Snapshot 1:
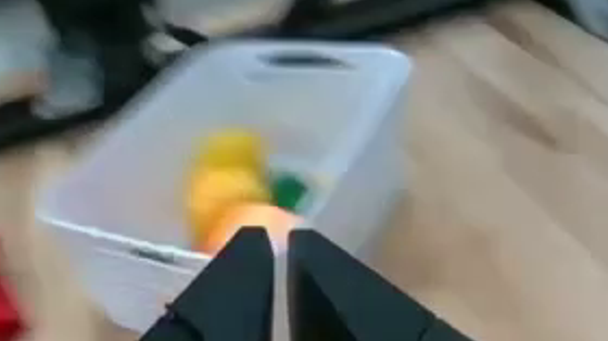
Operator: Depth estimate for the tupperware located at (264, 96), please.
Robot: around 18.9 inches
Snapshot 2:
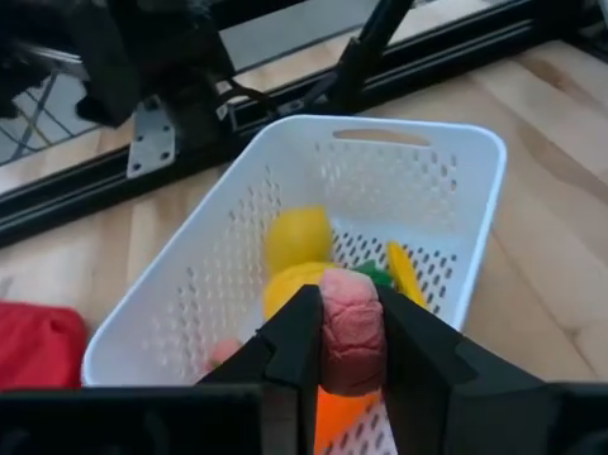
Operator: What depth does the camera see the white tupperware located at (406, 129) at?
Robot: around 9.3 inches
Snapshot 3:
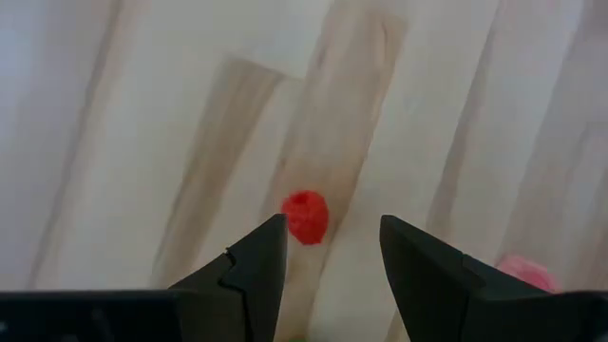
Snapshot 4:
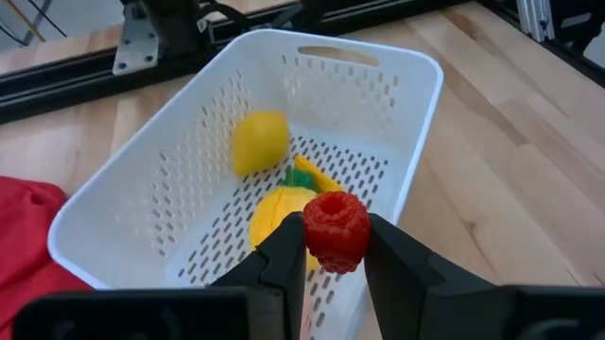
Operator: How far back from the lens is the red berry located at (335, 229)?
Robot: around 3.6 inches
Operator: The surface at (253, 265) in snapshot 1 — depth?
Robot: around 3.5 inches
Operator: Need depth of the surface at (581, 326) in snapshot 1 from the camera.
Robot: around 14.0 inches
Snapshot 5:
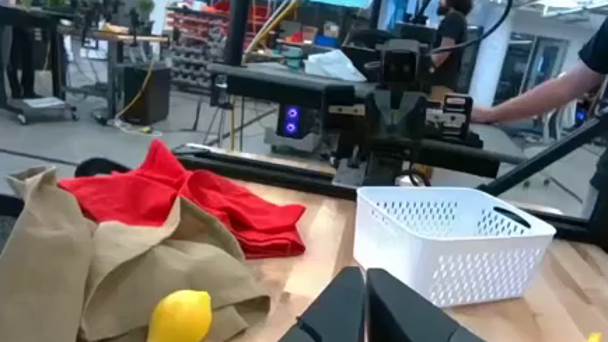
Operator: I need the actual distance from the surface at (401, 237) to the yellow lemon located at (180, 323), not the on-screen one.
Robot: around 8.7 inches
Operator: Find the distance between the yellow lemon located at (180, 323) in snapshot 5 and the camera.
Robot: around 12.6 inches
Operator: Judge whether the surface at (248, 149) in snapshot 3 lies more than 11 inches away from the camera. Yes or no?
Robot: no
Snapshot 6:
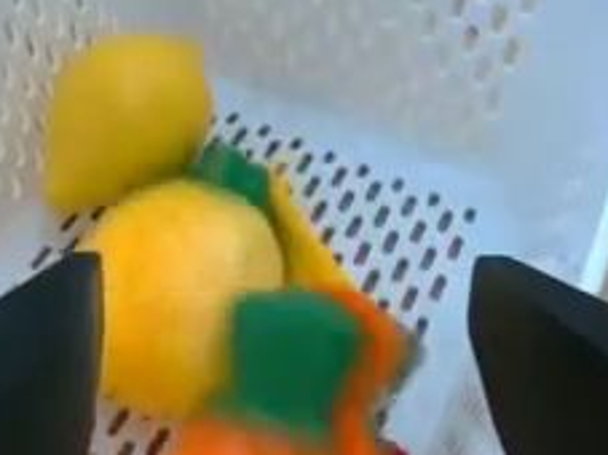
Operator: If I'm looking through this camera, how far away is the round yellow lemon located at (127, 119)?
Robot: around 8.8 inches
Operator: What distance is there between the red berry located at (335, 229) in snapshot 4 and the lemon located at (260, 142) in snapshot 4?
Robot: around 5.9 inches
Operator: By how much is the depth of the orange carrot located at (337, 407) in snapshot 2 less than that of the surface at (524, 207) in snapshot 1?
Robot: 8.9 inches
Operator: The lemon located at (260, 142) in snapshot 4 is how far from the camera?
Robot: around 9.0 inches
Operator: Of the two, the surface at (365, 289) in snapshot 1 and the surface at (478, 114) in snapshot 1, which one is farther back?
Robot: the surface at (478, 114) in snapshot 1
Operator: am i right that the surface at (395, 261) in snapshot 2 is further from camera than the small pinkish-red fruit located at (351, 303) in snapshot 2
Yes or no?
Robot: yes
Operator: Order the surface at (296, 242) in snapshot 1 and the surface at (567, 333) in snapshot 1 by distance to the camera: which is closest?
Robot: the surface at (296, 242) in snapshot 1
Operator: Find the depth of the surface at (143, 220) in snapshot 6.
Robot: around 7.5 inches
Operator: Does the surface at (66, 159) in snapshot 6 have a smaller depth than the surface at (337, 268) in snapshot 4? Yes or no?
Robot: no
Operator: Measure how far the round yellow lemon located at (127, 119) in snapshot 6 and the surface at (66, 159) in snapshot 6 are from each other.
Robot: around 0.8 inches
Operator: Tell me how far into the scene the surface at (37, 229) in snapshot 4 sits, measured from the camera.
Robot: around 8.7 inches
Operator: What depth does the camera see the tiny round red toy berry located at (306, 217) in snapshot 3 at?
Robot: around 6.3 inches
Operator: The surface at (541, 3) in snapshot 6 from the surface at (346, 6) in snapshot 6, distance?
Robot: around 2.1 inches
